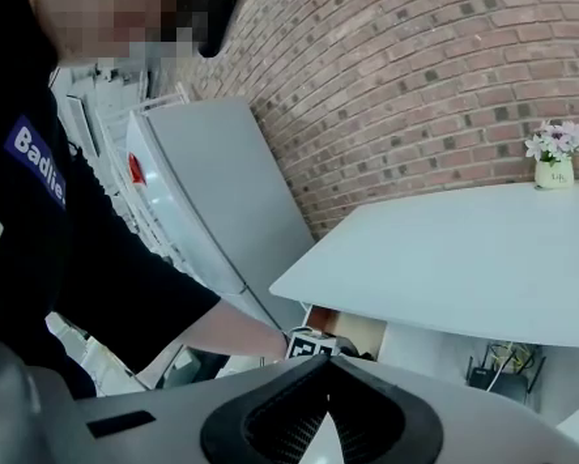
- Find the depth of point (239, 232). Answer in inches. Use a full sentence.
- The camera sees point (239, 232) at a depth of 34.5 in.
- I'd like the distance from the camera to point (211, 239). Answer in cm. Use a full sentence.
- The estimated depth of point (211, 239) from the camera is 78.9 cm.
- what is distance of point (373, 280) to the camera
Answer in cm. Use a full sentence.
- From the viewpoint of this photo, point (373, 280) is 39.8 cm away.
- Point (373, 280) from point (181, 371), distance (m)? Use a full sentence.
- The distance from point (373, 280) to point (181, 371) is 0.882 m.
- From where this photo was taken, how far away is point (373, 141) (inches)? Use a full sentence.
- Point (373, 141) lies at roughly 28.1 in from the camera.
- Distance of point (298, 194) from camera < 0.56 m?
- no
